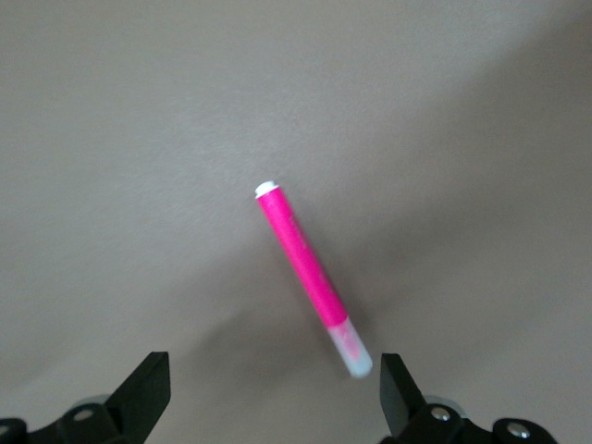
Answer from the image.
How far left or right should I steer the arm to line up with the pink marker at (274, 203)?
left 0.004 metres
Robot, how far up or down in your own frame do you need to shift to line up with the pink marker?
up 0.071 metres
How far forward along the approach axis does the pink marker sit relative to the gripper's fingertips?
approx. 0.045 metres
